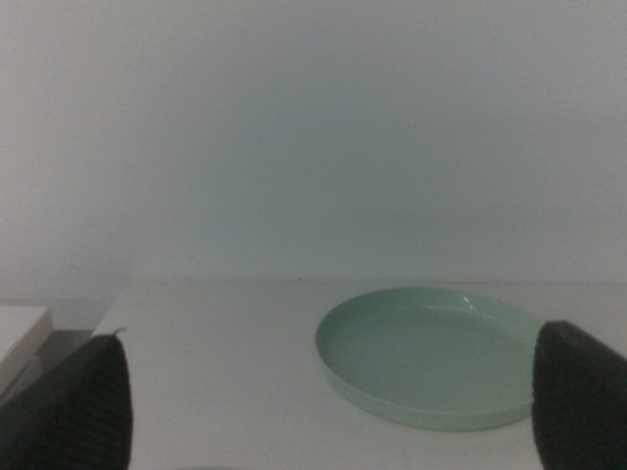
Q1. Robot, is the mint green bowl at (425, 347) under 80 centimetres from your finger tips? Yes or no?
A1. Yes

